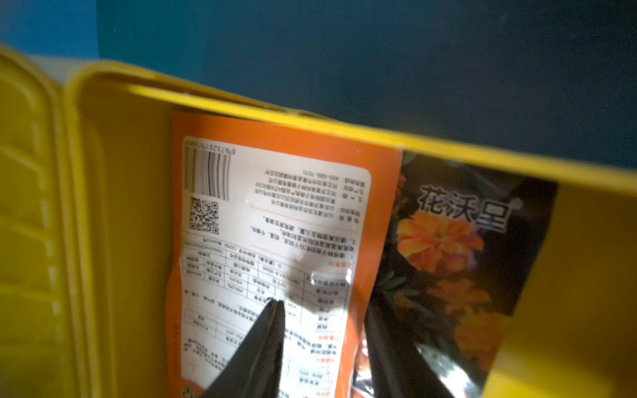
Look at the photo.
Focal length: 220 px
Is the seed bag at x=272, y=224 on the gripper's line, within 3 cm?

No

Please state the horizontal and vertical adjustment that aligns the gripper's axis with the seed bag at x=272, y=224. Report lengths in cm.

Go 2.4 cm to the left and 3.6 cm up.

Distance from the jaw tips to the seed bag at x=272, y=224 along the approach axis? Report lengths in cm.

It's 1.4 cm.

